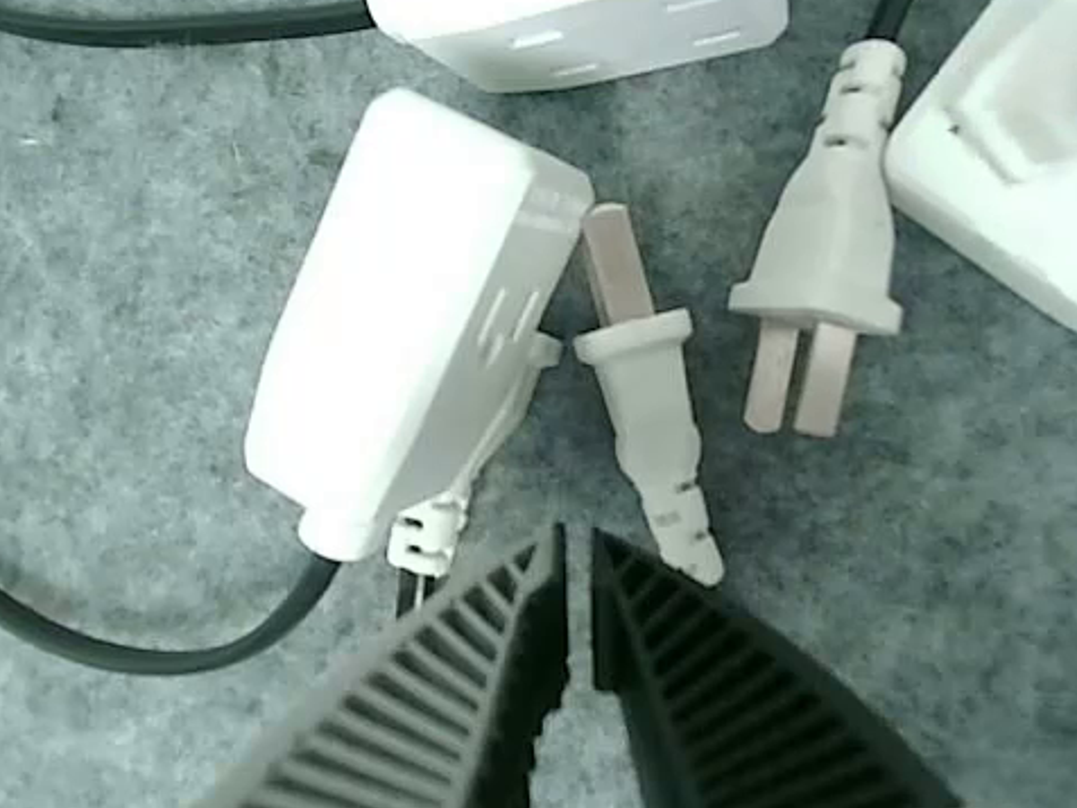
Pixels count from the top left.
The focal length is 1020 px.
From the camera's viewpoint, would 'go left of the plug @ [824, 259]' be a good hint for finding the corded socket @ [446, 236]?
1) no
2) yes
2)
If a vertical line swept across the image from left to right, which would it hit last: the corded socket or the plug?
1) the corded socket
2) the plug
2)
